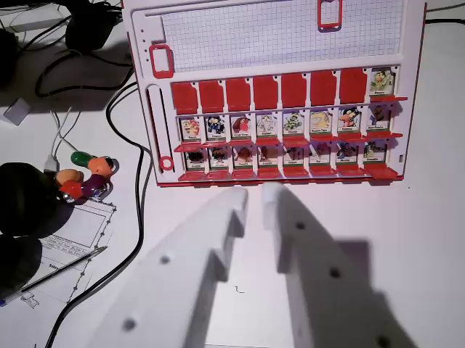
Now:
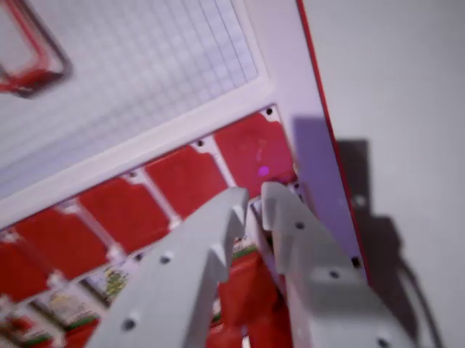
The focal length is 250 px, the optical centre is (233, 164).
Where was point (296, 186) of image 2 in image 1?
[391, 105]
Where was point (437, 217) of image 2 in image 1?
[447, 164]
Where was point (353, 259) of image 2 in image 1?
[399, 156]
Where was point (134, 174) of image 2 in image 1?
[335, 71]
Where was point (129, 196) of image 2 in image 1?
[329, 80]
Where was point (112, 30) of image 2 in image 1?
[360, 20]
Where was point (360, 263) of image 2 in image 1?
[401, 160]
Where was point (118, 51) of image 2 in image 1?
[358, 27]
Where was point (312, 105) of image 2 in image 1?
[413, 71]
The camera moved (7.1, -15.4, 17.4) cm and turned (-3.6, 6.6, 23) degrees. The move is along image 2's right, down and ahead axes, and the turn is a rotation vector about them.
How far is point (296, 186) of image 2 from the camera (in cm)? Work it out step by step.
In image 1: (391, 105)
Lens distortion: small
Without the rotation = (391, 105) rotated by (3.6, -6.6, -23) degrees = (321, 42)
Disparity in y = 42 − 186 = -144 px
Pixels from centre = 42 − 164 = -122 px
Depth = (focal length × move down − pixels from centre × move ahead) / disparity = (250 × (-15.4) − (-122) × 17.4) / (-144) = (-3850 − (-2122.8)) / (-144) = -1727.2 / (-144) = 12.0 cm
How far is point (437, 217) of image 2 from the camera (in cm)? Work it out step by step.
In image 1: (447, 164)
Lens distortion: small
Without the rotation = (447, 164) rotated by (3.6, -6.6, -23) degrees = (386, 77)
Disparity in y = 77 − 217 = -140 px
Pixels from centre = 77 − 164 = -87 px
Depth = (focal length × move down − pixels from centre × move ahead) / disparity = (250 × (-15.4) − (-87) × 17.4) / (-140) = (-3850 − (-1513.8)) / (-140) = -2336.2 / (-140) = 16.7 cm
